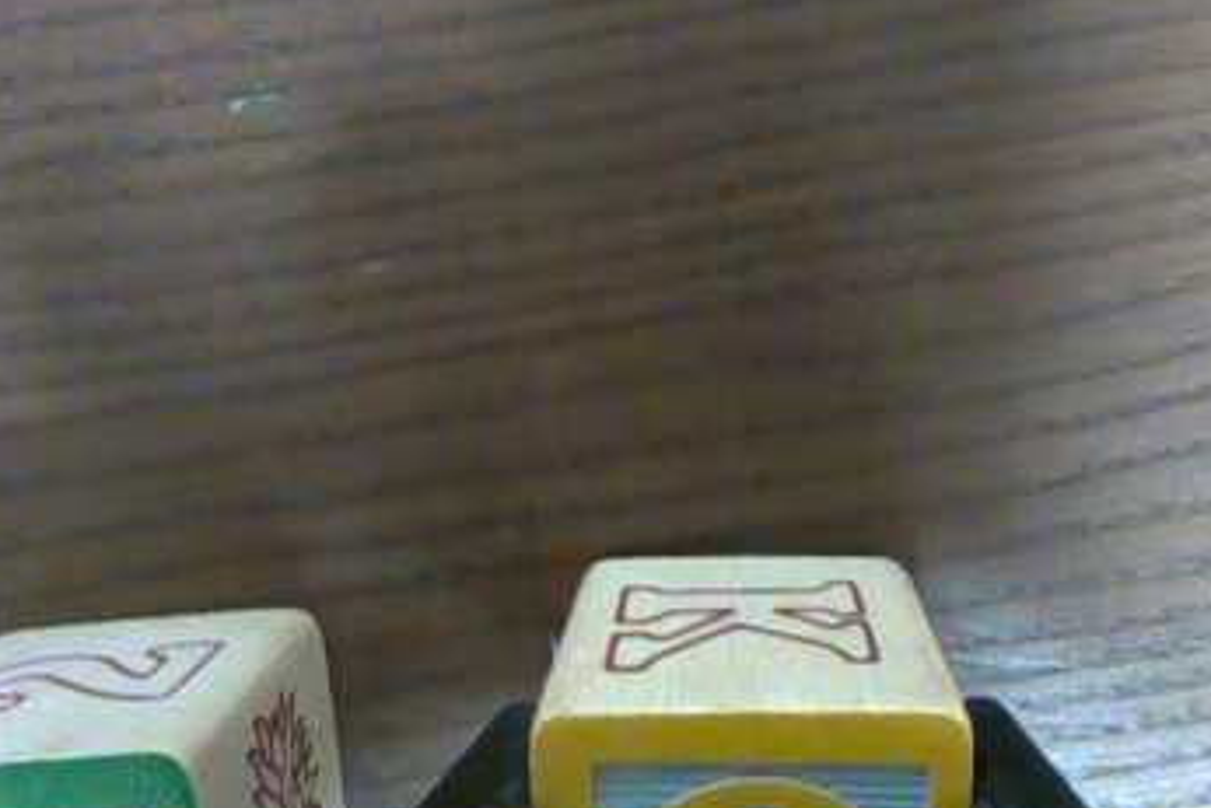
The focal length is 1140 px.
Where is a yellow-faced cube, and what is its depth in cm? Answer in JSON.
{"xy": [754, 739], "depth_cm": 7.4}
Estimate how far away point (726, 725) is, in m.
0.073
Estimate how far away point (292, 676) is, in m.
0.096
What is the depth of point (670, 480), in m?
0.105
